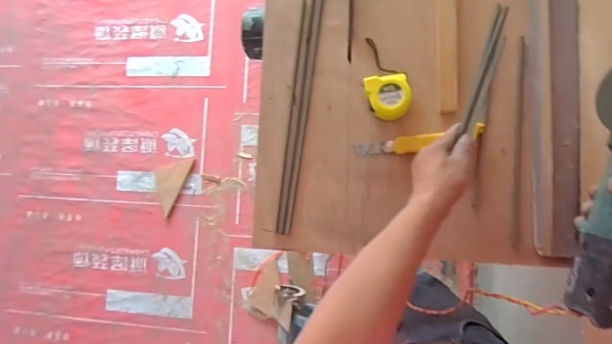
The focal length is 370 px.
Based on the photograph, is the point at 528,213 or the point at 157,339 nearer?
the point at 528,213

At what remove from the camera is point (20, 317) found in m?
1.68

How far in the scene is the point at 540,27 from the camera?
570 millimetres

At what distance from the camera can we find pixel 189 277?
5.106 ft

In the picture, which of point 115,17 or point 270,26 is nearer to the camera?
point 270,26

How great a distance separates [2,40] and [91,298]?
1197 millimetres

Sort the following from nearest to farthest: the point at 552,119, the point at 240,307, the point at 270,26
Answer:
the point at 552,119 < the point at 270,26 < the point at 240,307

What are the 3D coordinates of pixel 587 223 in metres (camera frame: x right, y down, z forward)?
(0.301, 0.055, 0.388)

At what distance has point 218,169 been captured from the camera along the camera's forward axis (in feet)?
5.05

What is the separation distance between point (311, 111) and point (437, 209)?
0.993 feet

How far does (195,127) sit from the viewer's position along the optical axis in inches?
61.86

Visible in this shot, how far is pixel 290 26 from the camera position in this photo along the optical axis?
0.66 metres

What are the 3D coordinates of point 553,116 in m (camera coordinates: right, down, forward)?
(0.375, -0.084, 0.552)

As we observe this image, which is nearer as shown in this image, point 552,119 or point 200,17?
point 552,119

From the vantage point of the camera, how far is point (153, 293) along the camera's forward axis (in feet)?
5.10

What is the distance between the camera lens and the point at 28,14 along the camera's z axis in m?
1.62

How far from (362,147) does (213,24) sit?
46.90 inches

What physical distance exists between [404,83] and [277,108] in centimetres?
21.9

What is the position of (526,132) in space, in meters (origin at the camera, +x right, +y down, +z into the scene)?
(0.349, -0.063, 0.577)

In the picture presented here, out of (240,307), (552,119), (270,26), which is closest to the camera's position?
(552,119)

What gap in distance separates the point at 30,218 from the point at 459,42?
1885 mm

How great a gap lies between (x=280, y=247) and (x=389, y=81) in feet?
1.08

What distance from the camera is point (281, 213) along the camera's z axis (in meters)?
0.64
